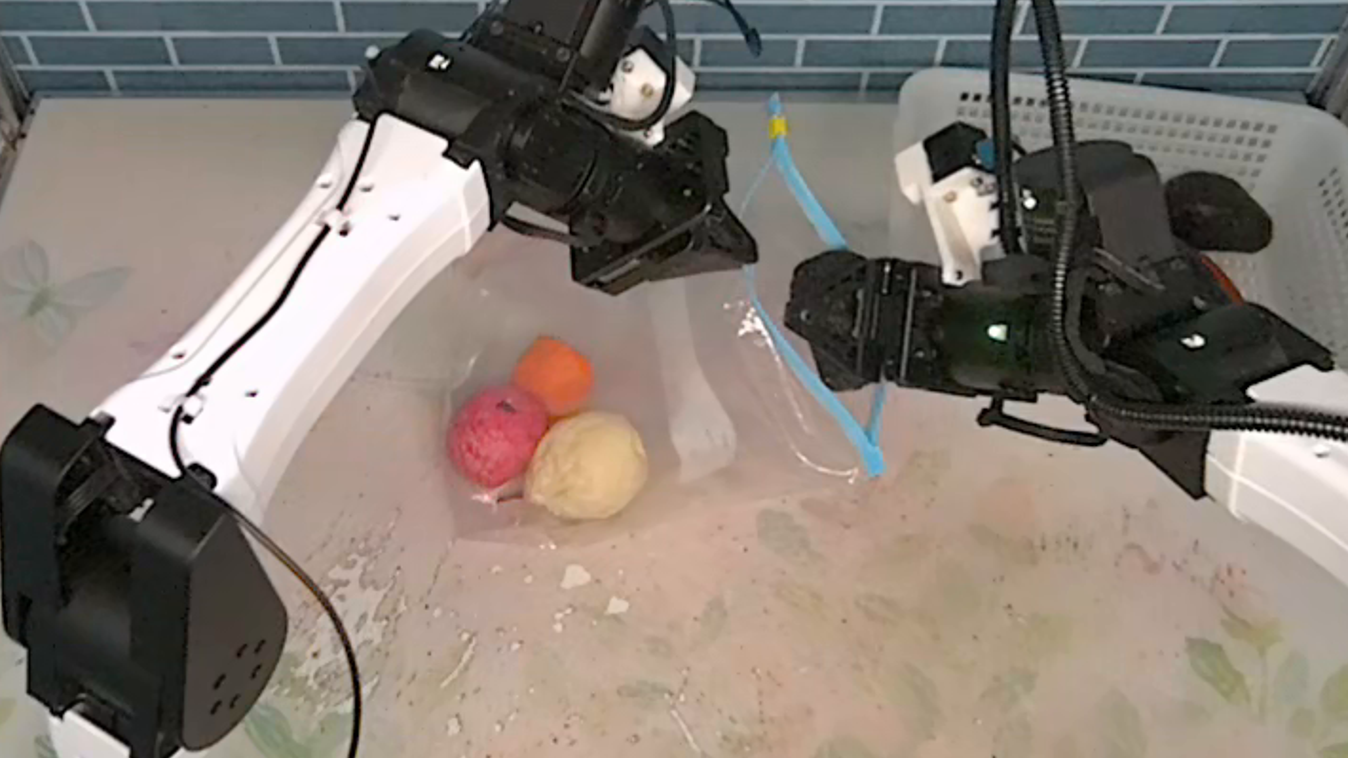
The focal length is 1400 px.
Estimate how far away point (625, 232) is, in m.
0.729
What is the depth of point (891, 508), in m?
0.986
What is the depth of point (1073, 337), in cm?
64.1
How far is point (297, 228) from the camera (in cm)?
56.2
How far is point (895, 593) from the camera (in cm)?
94.7
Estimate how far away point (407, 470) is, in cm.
100.0
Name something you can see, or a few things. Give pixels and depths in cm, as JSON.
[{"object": "orange toy fruit", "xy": [562, 380], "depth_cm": 98.5}, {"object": "dark toy avocado", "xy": [1208, 209], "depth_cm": 109.2}, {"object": "pink toy fruit", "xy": [492, 437], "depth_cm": 94.6}, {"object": "clear zip top bag", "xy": [578, 407], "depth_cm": 96.1}, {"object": "cream toy bun", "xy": [583, 466], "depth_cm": 94.1}, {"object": "white plastic basket", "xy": [1335, 284], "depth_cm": 103.5}]
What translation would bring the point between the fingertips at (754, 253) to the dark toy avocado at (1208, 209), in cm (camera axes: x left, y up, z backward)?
-38.1, 2.8, -27.8
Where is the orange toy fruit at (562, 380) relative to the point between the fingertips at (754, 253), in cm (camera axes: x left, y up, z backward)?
11.9, -9.3, -17.1
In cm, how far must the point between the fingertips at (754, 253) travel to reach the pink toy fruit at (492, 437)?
24.7
